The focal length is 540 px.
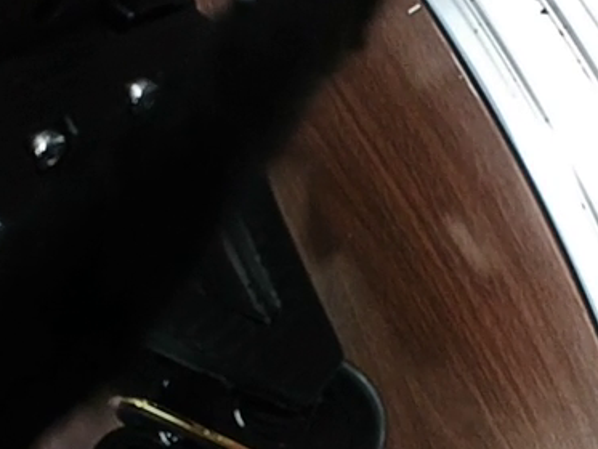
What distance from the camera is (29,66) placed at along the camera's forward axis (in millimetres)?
83

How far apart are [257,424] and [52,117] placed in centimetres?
6.3

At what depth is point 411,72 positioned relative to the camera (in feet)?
0.777

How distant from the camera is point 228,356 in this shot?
8.8 centimetres

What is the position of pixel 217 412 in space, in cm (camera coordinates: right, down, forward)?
(-1.4, 3.2, 8.8)

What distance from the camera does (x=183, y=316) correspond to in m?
0.090

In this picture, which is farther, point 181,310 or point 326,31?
point 326,31

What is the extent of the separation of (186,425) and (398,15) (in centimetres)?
21.1

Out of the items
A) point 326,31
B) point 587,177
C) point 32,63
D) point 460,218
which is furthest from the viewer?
point 326,31

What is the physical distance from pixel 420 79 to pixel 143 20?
162 mm

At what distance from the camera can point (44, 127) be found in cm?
8.0

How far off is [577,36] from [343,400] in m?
0.187

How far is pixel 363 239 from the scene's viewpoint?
0.822 feet

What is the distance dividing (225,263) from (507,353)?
16.5 cm

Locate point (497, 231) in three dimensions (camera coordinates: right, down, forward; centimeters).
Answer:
(8.4, 0.2, 21.9)

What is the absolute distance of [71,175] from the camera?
0.084 m

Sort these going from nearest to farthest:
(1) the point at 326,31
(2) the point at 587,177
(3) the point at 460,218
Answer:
(2) the point at 587,177
(3) the point at 460,218
(1) the point at 326,31

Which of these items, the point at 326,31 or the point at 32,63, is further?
the point at 326,31

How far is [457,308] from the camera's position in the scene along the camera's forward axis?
9.00 inches

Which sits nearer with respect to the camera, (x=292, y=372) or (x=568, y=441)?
(x=292, y=372)

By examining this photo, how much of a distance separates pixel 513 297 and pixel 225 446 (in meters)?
0.166

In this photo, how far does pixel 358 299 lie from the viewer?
9.93 inches

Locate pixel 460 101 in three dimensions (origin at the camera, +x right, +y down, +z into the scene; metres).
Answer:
(0.070, -0.055, 0.225)
